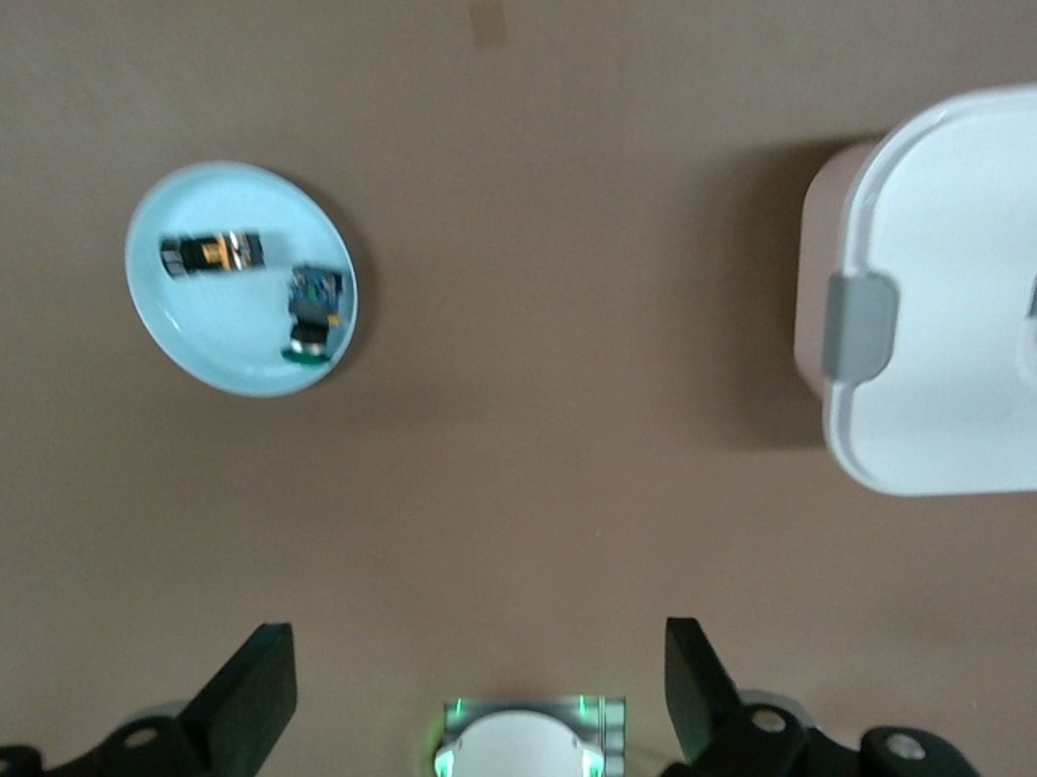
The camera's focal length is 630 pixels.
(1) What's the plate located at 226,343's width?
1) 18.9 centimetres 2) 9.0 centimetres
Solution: 1
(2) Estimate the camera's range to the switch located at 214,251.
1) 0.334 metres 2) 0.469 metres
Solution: 2
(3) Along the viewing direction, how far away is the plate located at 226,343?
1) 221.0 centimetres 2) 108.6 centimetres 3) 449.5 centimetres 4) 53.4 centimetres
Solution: 4
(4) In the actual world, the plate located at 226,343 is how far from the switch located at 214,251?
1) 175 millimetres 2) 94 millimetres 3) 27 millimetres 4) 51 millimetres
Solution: 2
